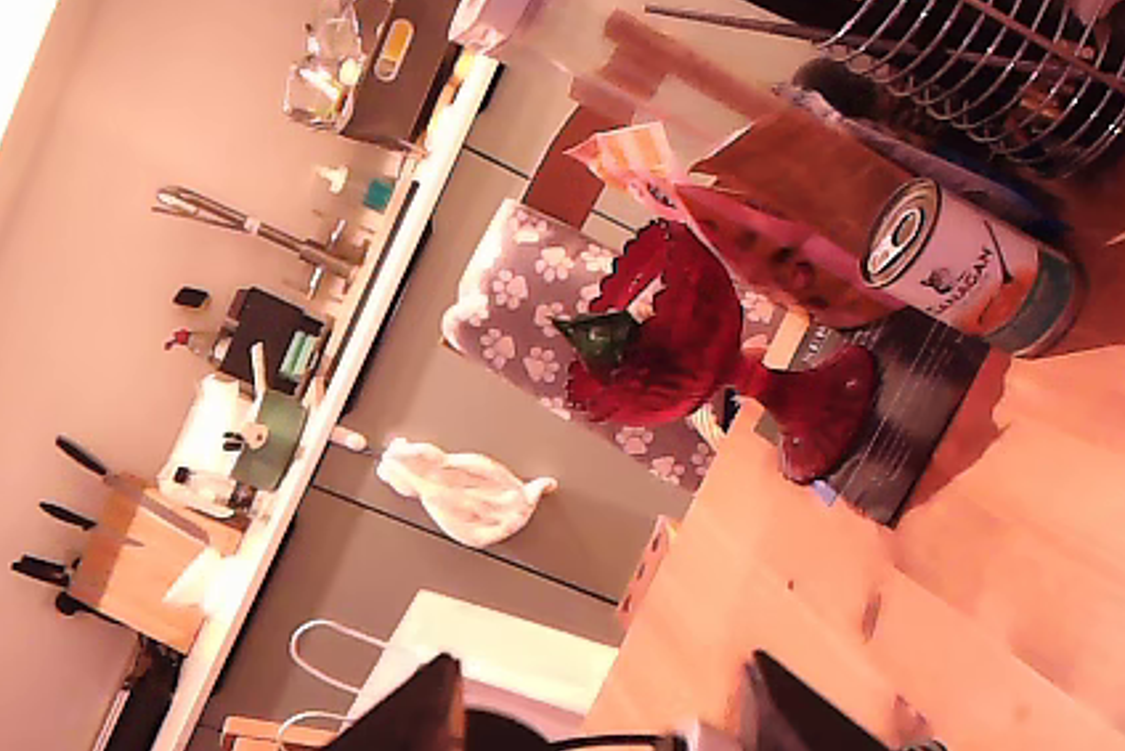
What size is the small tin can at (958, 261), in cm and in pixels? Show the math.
Physical span ≈ 10.0 cm
Opposite edges: (876, 220), (1073, 319)
Span in the image = √((1073 − 876)² + (319 − 220)²) = 220 px
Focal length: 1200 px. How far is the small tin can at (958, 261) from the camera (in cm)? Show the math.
Depth = focal length × physical span ÷ span in the image = 1200 × 10.0 ÷ 220 = 54.5 cm
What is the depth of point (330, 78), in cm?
200.2
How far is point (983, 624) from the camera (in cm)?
53.0
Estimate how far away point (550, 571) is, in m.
2.057
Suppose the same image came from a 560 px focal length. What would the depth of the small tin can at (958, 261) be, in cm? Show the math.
Depth = focal length × physical span ÷ span in the image = 560 × 10.0 ÷ 220 = 25.5 cm
